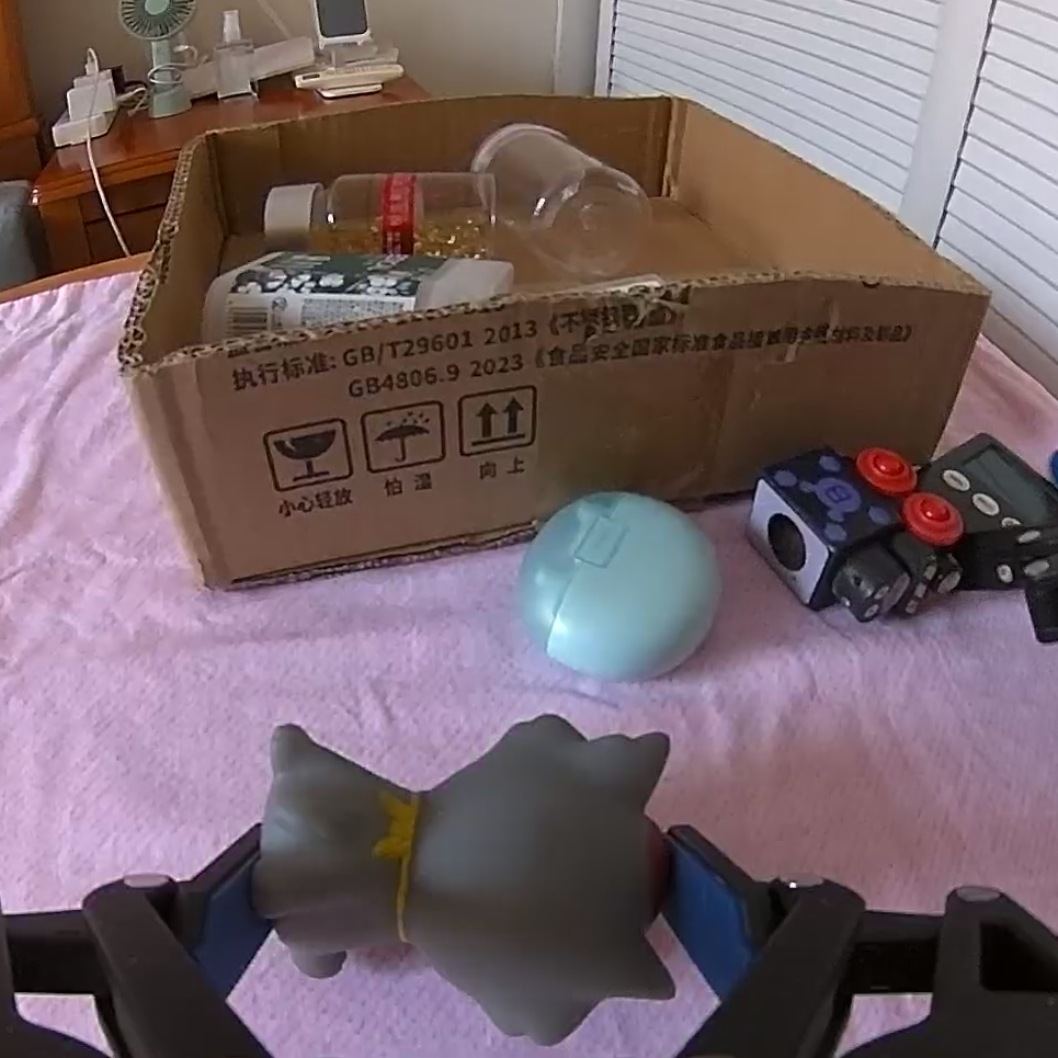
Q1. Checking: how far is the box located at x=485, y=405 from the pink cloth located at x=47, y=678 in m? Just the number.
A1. 0.140

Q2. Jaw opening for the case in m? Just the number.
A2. 0.051

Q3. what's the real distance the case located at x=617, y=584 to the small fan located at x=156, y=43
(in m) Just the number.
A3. 1.038

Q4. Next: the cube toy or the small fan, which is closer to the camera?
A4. cube toy

